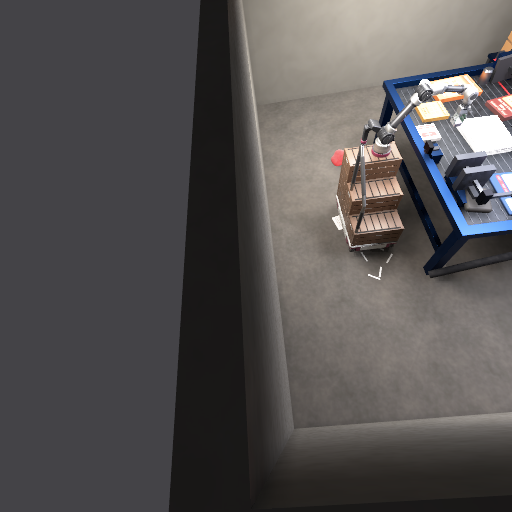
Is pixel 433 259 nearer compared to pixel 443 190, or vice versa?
pixel 443 190

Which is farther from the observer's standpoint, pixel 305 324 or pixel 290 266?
pixel 290 266

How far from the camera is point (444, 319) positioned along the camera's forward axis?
9.333 feet

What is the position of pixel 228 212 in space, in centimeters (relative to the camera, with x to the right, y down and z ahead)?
(-4.3, -6.7, 44.9)

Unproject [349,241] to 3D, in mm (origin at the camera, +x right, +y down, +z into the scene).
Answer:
(1039, -161, 3222)

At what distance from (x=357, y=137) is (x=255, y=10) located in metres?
2.13

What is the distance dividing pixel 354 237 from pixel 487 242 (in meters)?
1.52

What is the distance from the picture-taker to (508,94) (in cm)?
311.6

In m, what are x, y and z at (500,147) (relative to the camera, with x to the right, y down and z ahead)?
(2.274, -1.009, 2.697)

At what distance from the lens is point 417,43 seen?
423.7 centimetres

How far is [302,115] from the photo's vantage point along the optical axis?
4621mm

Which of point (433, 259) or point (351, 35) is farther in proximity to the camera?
point (351, 35)

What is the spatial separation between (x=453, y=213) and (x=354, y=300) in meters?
1.20

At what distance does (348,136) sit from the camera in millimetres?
4256

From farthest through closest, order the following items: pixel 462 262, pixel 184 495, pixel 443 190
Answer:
pixel 462 262 → pixel 443 190 → pixel 184 495

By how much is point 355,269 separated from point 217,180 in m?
2.99

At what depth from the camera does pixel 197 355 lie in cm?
34.8

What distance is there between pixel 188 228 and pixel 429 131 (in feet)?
11.03

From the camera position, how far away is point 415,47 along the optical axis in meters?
4.28

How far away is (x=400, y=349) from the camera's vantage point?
2764 mm

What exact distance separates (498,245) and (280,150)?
292.6 centimetres

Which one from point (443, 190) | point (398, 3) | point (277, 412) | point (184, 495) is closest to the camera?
point (184, 495)

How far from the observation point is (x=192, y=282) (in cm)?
39.7
